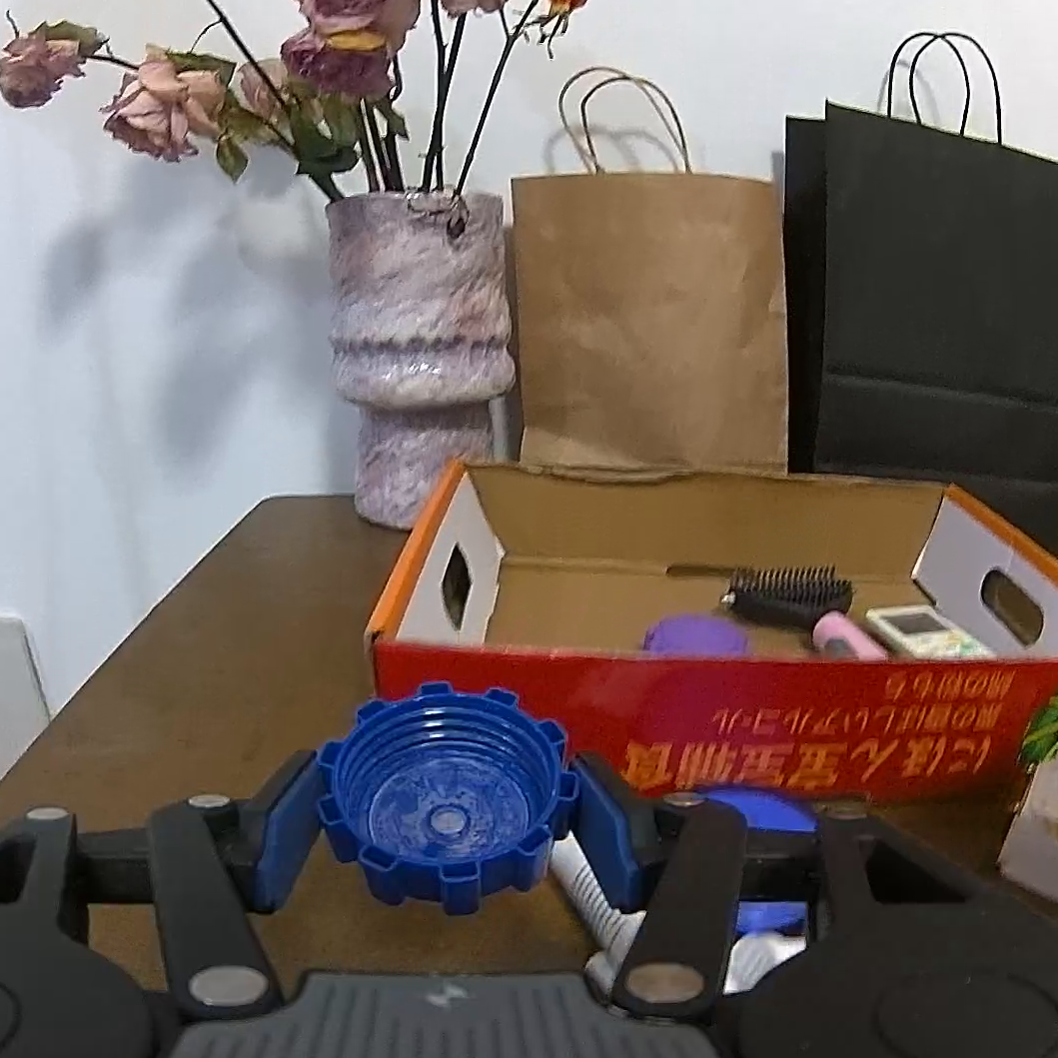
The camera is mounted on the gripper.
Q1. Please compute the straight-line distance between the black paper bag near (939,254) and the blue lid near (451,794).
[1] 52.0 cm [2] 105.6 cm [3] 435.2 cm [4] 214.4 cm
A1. 1

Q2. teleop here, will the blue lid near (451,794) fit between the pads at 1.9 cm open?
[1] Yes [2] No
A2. 2

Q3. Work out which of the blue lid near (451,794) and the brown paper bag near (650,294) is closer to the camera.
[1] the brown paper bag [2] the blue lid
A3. 2

